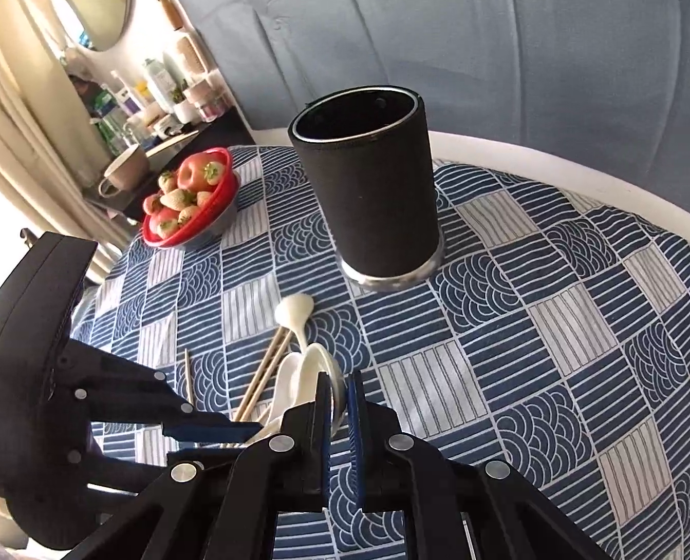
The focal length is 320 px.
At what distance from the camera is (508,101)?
1.071ft

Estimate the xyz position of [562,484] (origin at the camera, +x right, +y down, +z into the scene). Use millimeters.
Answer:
(170, 150, 159)

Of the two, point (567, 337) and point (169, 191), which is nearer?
point (567, 337)

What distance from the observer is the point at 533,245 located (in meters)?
0.289

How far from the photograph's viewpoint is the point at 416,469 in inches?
2.59

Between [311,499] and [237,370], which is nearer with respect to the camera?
[311,499]

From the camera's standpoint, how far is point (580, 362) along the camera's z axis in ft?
0.686

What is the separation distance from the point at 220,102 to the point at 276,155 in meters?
0.244

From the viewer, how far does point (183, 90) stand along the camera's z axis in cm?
57.5

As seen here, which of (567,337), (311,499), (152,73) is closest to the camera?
(311,499)

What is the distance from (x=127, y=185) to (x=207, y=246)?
12.10 inches

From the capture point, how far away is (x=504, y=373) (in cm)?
22.8

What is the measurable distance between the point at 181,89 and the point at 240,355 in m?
0.667

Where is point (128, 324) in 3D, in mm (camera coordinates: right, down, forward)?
(-323, 61, 388)

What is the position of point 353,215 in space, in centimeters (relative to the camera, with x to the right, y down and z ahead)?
(0.7, -5.1, 24.6)

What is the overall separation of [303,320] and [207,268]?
184 mm

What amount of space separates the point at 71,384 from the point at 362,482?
0.519 feet

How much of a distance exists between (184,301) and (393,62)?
1.443 ft

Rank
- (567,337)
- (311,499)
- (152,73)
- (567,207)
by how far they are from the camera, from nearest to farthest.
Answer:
(311,499)
(567,337)
(567,207)
(152,73)

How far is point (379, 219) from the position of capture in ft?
0.799

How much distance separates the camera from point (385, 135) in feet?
0.616

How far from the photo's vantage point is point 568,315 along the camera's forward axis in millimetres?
236
